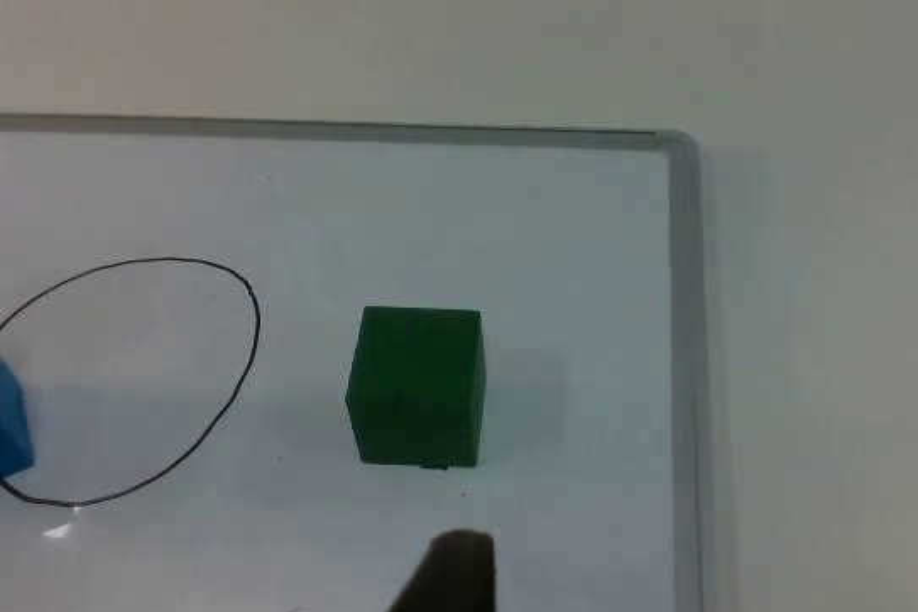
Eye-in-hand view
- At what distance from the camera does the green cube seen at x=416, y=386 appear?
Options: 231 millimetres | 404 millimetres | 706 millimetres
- 404 millimetres
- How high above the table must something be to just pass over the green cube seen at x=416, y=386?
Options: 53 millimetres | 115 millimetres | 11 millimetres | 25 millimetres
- 53 millimetres
